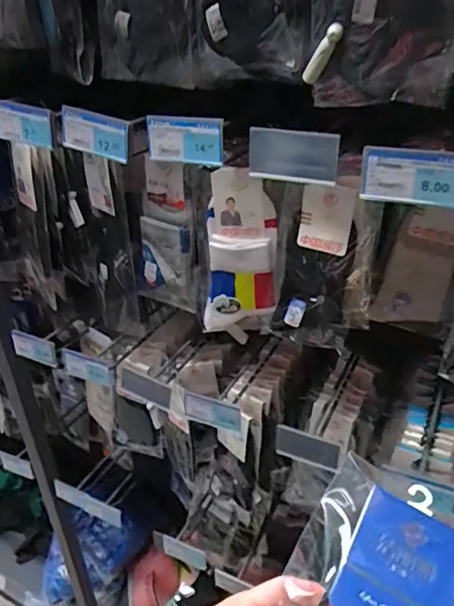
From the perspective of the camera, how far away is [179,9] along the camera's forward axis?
1.764ft

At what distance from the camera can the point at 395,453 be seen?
689mm

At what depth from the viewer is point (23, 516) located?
5.123 feet

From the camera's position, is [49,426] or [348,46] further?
[49,426]

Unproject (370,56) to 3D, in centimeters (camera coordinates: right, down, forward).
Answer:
(12.5, -21.5, 44.7)

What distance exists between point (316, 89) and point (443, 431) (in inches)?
19.19

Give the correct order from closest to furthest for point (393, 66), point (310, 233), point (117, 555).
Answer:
1. point (393, 66)
2. point (310, 233)
3. point (117, 555)

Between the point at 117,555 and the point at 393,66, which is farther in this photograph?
the point at 117,555

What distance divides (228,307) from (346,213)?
212 mm

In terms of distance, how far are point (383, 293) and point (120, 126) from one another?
38.3 centimetres

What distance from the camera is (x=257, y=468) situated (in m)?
0.783

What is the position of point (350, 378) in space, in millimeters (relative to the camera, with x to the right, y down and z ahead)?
(191, 116, 804)

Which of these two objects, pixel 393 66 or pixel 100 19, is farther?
pixel 100 19

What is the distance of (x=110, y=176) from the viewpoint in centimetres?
71.1

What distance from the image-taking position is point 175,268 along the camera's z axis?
735 mm

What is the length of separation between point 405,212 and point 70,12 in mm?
466

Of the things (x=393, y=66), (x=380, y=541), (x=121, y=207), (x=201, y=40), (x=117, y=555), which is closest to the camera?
(x=380, y=541)

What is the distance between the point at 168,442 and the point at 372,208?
22.73 inches

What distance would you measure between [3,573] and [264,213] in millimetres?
1396

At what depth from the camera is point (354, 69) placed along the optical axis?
456 mm

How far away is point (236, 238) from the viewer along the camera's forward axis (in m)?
0.662

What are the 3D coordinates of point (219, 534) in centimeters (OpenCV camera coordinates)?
(-1.5, 49.4, 113.2)

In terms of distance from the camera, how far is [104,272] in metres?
0.810
